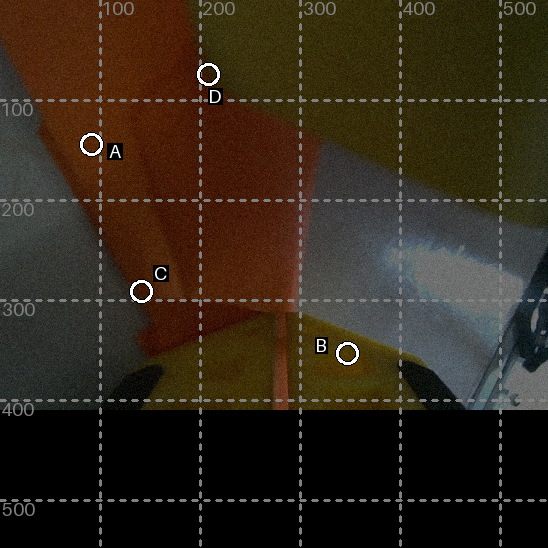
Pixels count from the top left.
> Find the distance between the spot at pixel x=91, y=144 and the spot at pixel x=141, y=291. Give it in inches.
1.2
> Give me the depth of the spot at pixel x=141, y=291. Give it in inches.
2.8
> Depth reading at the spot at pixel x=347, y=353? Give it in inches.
2.8
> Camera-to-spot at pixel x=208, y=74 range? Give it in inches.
2.9
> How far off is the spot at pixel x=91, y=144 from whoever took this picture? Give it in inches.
2.4
